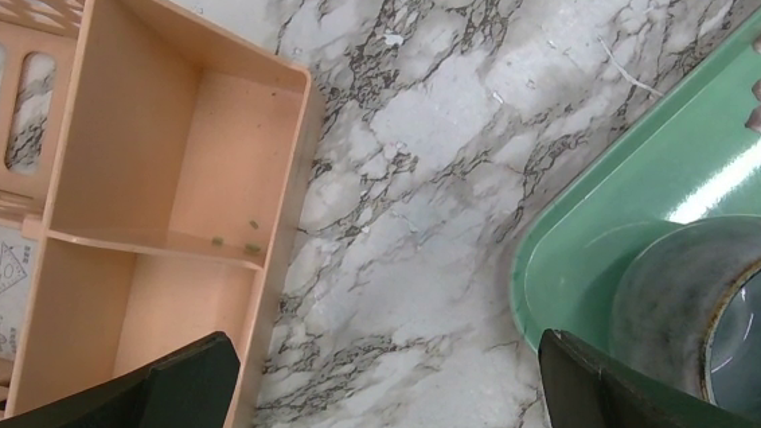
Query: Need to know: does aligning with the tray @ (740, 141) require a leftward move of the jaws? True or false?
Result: false
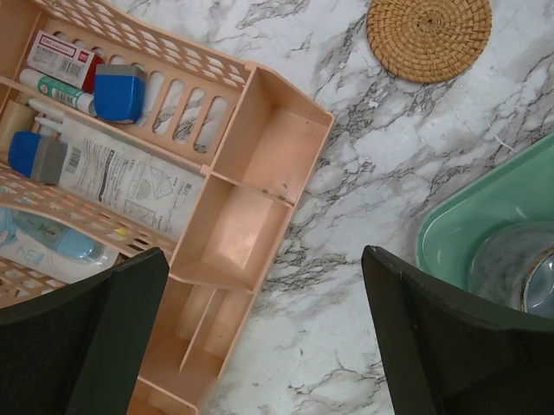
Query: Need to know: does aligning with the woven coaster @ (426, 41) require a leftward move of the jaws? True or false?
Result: false
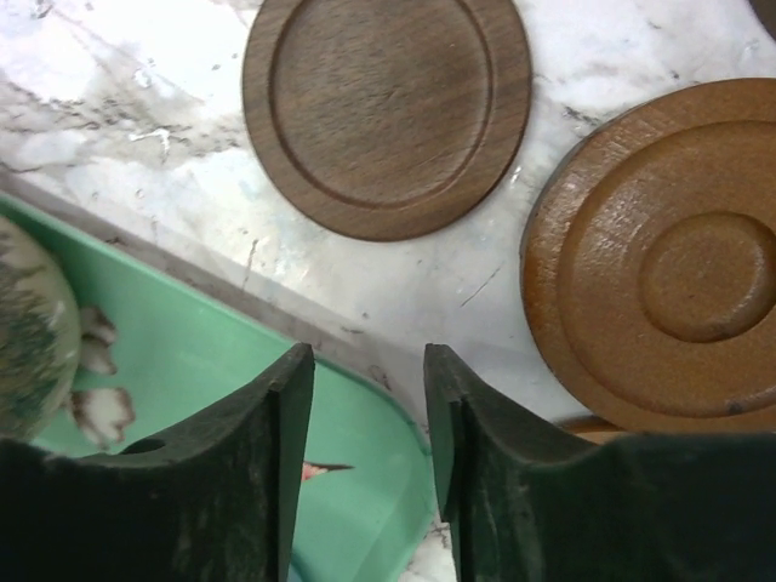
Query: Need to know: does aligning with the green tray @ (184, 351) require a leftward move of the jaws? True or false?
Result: true
